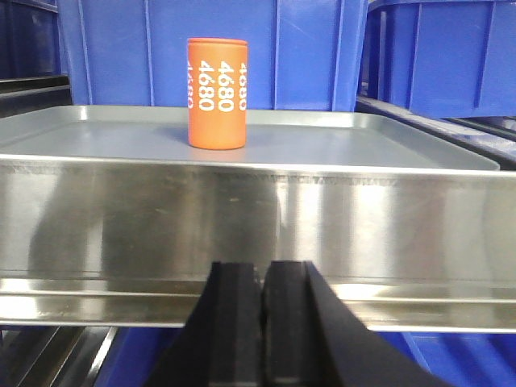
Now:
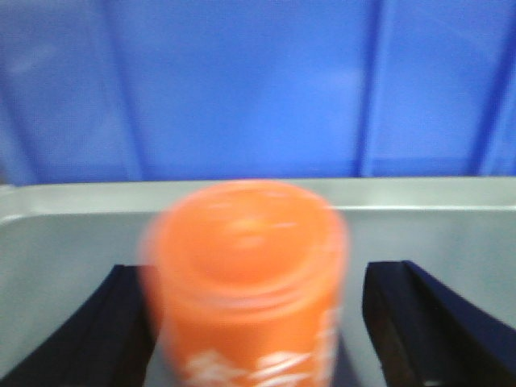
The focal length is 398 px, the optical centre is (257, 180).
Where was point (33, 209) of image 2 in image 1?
[91, 115]
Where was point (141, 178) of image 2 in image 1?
[154, 105]
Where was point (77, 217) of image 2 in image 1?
[117, 119]
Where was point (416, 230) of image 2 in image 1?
[298, 129]
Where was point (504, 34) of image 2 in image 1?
[333, 37]
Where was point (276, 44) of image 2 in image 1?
[232, 35]
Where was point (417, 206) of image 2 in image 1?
[301, 124]
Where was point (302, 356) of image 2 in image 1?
[232, 70]
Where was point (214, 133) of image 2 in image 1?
hidden
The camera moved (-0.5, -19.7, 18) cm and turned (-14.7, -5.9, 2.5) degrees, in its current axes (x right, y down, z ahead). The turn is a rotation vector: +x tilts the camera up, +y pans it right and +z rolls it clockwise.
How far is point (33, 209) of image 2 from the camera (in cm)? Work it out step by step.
Same point in image 1: (91, 115)
Lens distortion: small
Corrected for the turn = (91, 115) rotated by (14.7, 5.9, -2.5) degrees = (122, 15)
Shift in y = 15 - 209 = -194 px
Pixels from centre = 15 - 180 = -165 px
Depth = (focal length × move down - pixels from centre × move ahead) / shift = (398 × (-19.7) - (-165) × 18) / (-194) = (-7840.6 - (-2970)) / (-194) = -4870.6 / (-194) = 25.1 cm
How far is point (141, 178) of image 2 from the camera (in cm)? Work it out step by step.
Same point in image 1: (154, 105)
Lens distortion: small
Corrected for the turn = (154, 105) rotated by (14.7, 5.9, -2.5) degrees = (184, -2)
Shift in y = -2 - 178 = -180 px
Pixels from centre = -2 - 180 = -182 px
Depth = (focal length × move down - pixels from centre × move ahead) / shift = (398 × (-19.7) - (-182) × 18) / (-180) = (-7840.6 - (-3276)) / (-180) = -4564.6 / (-180) = 25.4 cm
